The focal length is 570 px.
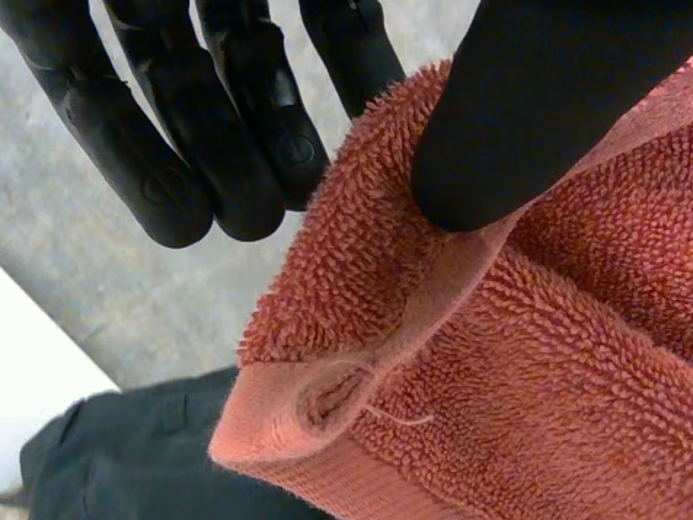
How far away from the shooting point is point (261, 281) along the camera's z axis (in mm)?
623

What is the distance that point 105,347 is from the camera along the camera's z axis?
0.623 metres

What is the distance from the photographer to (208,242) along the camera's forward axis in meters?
0.597

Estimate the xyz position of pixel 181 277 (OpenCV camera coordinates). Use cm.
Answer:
(-17.8, 1.9, 60.7)

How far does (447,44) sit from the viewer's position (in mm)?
566

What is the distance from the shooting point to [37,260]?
0.572 m

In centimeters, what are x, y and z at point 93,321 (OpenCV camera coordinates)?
(-27.6, 6.7, 60.9)

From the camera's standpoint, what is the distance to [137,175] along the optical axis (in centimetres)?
11.5

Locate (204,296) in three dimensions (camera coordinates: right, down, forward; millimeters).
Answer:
(-156, 40, 620)

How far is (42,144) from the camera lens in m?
0.531

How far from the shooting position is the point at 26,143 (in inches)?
20.79

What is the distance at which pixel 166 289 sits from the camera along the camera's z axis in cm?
61.0
